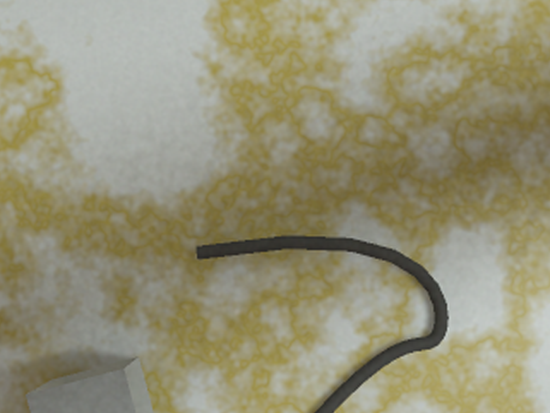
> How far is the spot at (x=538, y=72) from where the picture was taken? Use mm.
261 millimetres.
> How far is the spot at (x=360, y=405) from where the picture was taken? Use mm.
250 millimetres.
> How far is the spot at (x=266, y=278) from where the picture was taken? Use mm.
252 millimetres.
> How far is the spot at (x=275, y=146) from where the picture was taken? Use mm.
256 millimetres.
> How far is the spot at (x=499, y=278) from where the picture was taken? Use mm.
255 millimetres.
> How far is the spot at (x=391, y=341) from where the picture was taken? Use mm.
252 millimetres.
